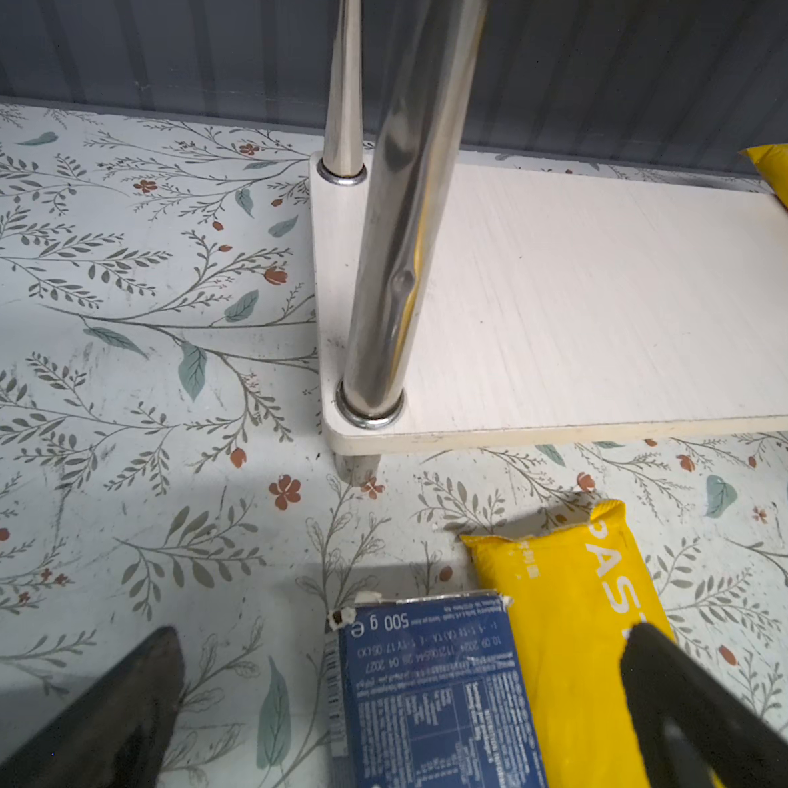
Which vertical line of a 3x3 composition grid lies closer to the yellow bag seen at 573,575: left or right? right
Suppose the picture is rotated 270 degrees counterclockwise. Is the yellow bag seen at 573,575 then in the top or bottom half? bottom
